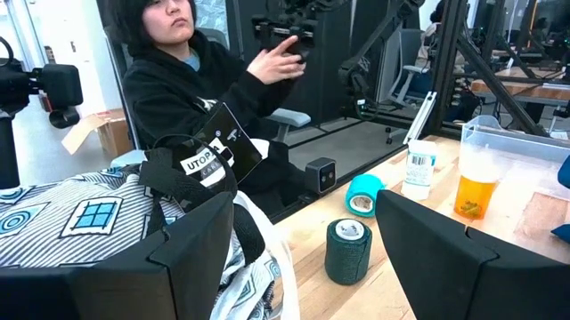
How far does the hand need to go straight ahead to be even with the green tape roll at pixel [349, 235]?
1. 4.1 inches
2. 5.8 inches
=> 2
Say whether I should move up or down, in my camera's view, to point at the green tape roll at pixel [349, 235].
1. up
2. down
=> 2
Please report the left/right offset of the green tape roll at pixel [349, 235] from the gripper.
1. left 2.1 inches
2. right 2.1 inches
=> 2
